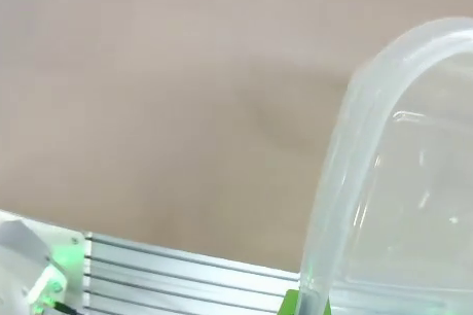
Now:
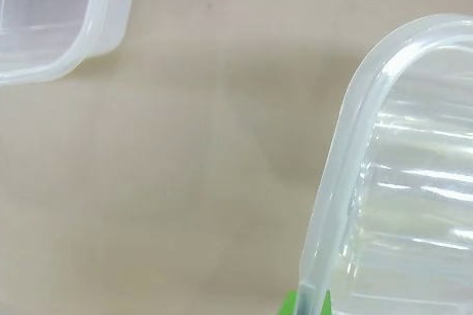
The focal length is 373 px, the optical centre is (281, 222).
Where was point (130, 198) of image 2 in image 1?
[58, 45]
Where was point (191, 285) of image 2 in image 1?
[101, 134]
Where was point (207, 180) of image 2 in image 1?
[127, 25]
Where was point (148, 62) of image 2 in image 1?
out of view
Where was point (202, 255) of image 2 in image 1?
[114, 101]
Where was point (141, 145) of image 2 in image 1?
out of view
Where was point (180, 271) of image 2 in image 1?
[92, 118]
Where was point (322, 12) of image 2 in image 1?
out of view
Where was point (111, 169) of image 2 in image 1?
[47, 20]
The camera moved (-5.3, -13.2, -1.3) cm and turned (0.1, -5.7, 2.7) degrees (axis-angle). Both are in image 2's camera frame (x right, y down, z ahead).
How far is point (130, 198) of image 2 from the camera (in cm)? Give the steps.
Same point in image 1: (58, 45)
Lens distortion: too large to triangulate
Depth by eye ≈ 30.6 cm
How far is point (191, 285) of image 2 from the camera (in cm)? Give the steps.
Same point in image 1: (101, 134)
Lens distortion: too large to triangulate
Depth by eye ≈ 33.8 cm
